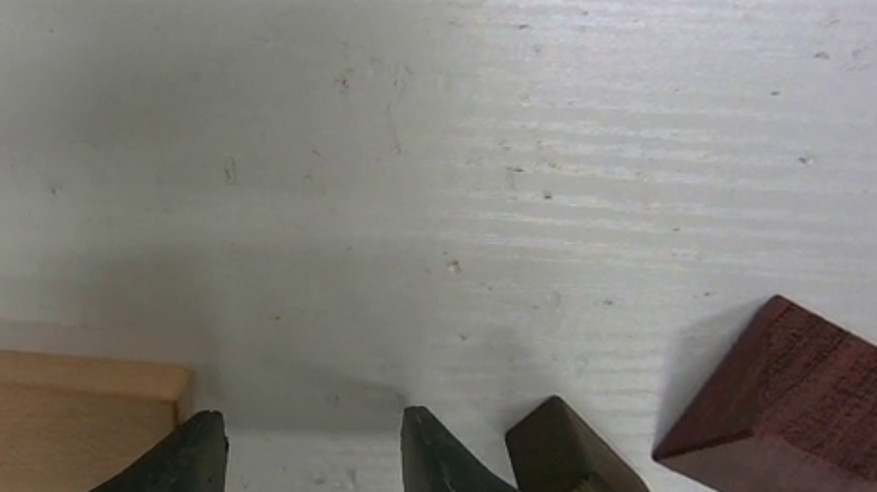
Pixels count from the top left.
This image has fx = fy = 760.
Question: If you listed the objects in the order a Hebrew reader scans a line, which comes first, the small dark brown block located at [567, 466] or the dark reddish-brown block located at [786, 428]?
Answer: the dark reddish-brown block

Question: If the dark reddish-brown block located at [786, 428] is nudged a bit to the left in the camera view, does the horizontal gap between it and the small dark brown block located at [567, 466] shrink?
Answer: yes

